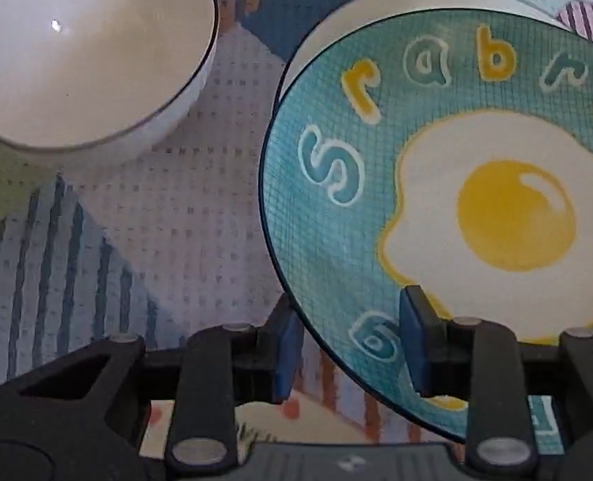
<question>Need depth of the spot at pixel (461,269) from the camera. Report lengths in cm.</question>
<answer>About 17.7 cm.</answer>
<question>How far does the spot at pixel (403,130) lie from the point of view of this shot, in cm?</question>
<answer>Roughly 19.5 cm.</answer>
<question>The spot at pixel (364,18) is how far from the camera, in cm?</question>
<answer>Depth: 22.6 cm.</answer>
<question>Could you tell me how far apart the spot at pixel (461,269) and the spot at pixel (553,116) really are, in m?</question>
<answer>Looks like 0.085 m.</answer>
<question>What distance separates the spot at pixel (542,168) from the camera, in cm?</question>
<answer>The spot at pixel (542,168) sits about 19.3 cm away.</answer>
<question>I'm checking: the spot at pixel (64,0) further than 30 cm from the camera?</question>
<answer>no</answer>
